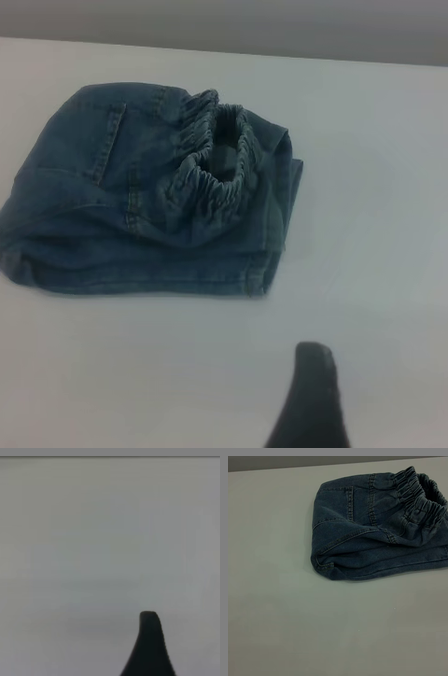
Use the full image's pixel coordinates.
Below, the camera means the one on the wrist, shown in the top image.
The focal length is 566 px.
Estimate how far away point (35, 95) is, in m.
0.699
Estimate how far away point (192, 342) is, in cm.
46.7
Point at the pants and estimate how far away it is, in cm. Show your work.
Location: (143, 196)
Opposite edges: (12, 187), (296, 191)
Span in the image = √((296 − 12)² + (191 − 187)²) = 284 px
True span ≈ 27.5 cm
Depth = focal length × true span ÷ span in the image = 566 × 27.5 ÷ 284 = 54.8 cm
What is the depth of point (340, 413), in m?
0.434
